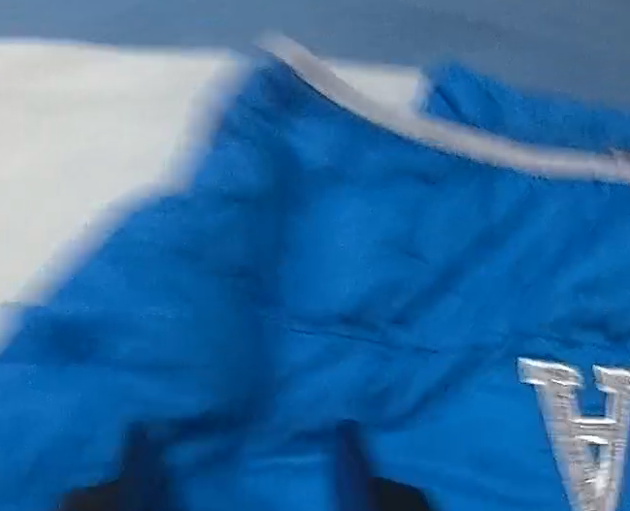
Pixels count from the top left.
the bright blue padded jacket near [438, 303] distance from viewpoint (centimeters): 16.3
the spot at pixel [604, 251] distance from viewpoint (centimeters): 18.0
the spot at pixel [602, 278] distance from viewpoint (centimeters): 17.3
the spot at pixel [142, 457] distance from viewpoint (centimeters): 10.1
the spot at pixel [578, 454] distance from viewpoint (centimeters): 13.7
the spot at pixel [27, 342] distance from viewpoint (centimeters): 13.4
